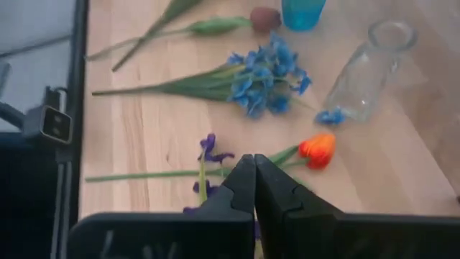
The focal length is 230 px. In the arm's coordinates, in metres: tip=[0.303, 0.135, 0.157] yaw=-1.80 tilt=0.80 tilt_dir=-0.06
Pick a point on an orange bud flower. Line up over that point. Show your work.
Orange bud flower: pixel (317, 148)
Where the gripper would land: (264, 205)
Offset right in the picture ≈ 0.059 m
Offset up in the picture ≈ 0.053 m
Picture right, in the arm's axes = (cos(yaw), sin(yaw)) = (cos(-1.80), sin(-1.80)) = (-0.227, -0.974)
Picture up, in the arm's axes = (-sin(yaw), cos(yaw)) = (0.974, -0.227)
Move = offset right × picture right + offset up × picture up = 0.059 × (-0.227, -0.974) + 0.053 × (0.974, -0.227) = (0.038, -0.069) m
Goal = tip + move = (0.303, 0.135) + (0.038, -0.069) = (0.341, 0.066) m
Distance to move = √(0.038² + (-0.069)²) = 0.079 m
Already lined up (within 0.02 m)? 0.079 ≥ 0.02, so no
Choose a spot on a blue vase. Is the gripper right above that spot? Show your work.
Blue vase: pixel (302, 11)
Where the gripper would land: (264, 205)
Offset right in the picture ≈ 0.067 m
Offset up in the picture ≈ 0.250 m
Picture right, in the arm's axes = (cos(yaw), sin(yaw)) = (cos(-1.80), sin(-1.80)) = (-0.227, -0.974)
Picture up, in the arm's axes = (-sin(yaw), cos(yaw)) = (0.974, -0.227)
Move = offset right × picture right + offset up × picture up = 0.067 × (-0.227, -0.974) + 0.250 × (0.974, -0.227) = (0.228, -0.122) m
Goal = tip + move = (0.303, 0.135) + (0.228, -0.122) = (0.531, 0.013) m
Distance to move = √(0.228² + (-0.122)²) = 0.259 m
Lined up (within 0.02 m)? 0.259 ≥ 0.02, so no
